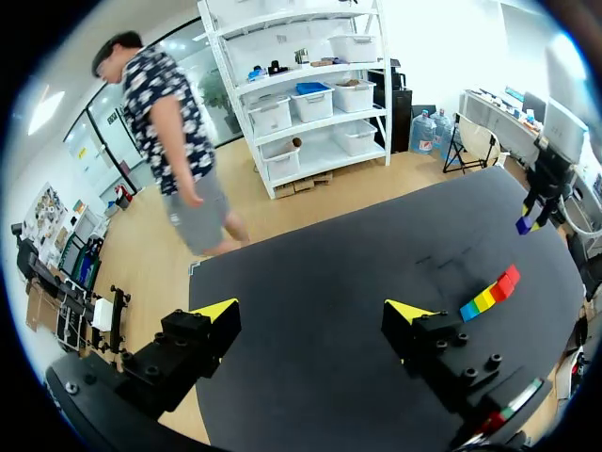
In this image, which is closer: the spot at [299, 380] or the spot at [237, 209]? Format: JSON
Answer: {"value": "spot at [299, 380]"}
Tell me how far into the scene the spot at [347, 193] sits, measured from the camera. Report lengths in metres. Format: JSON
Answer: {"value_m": 1.55}
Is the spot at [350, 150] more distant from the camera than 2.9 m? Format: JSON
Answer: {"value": false}
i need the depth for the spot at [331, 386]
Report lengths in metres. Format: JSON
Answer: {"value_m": 0.25}
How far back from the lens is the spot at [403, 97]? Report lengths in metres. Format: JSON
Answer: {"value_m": 1.31}
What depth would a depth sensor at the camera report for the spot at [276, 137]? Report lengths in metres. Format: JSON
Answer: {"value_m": 1.26}
